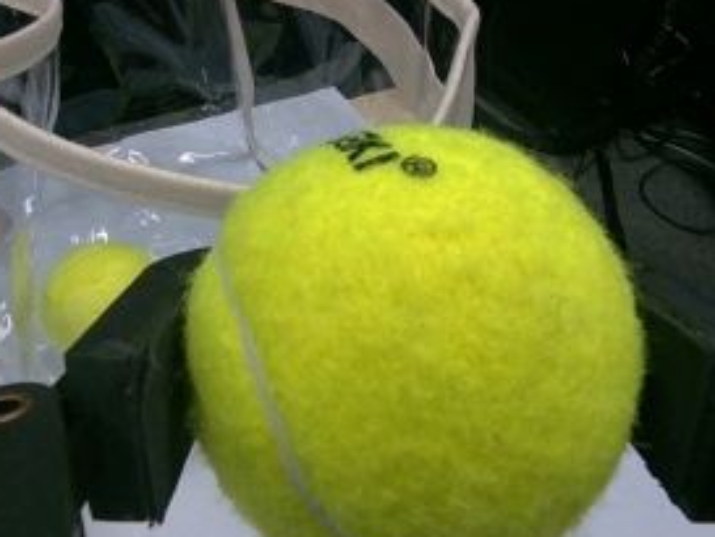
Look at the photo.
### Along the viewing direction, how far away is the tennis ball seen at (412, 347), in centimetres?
6.1

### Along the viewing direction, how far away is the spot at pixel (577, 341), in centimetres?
6.5

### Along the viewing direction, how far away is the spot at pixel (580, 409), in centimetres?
6.5

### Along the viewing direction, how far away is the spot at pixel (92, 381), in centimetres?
6.7

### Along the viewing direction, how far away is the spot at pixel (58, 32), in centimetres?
19.6

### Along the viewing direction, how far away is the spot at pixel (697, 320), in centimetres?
7.6

